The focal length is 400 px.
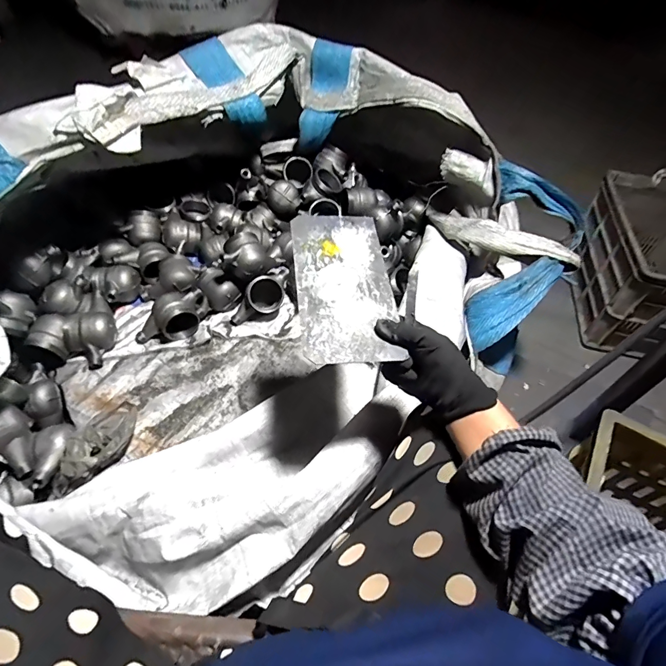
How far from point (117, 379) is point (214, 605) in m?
0.50

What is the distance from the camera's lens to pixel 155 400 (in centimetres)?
78.6

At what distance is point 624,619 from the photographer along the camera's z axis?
26.2 centimetres

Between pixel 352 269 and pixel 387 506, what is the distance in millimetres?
283

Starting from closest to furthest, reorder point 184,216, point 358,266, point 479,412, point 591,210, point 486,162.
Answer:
1. point 479,412
2. point 358,266
3. point 486,162
4. point 184,216
5. point 591,210

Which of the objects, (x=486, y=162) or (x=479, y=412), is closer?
(x=479, y=412)

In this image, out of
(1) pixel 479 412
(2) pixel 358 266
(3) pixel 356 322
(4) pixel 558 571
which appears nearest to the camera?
(4) pixel 558 571

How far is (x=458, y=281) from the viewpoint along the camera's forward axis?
75.3 cm

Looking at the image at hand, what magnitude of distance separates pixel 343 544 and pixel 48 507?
0.39 meters

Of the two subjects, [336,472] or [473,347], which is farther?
[473,347]

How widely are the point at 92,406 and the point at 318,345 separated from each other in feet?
1.83

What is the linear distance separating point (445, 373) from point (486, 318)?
32.3 centimetres

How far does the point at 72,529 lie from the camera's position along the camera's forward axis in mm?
513

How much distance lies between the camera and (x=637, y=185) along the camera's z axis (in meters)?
1.15

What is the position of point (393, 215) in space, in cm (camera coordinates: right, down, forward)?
(13.7, -26.6, 91.5)

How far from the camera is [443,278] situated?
742 mm

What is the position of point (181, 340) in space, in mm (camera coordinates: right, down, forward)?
(-322, 17, 858)

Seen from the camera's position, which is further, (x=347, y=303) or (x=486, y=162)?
(x=486, y=162)

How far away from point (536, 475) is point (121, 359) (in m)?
0.79

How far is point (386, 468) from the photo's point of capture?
0.49 meters

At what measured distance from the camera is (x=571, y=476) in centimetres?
36.3

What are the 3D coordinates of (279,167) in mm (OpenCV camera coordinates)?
(-146, -453, 1108)

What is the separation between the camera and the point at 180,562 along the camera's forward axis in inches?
19.85
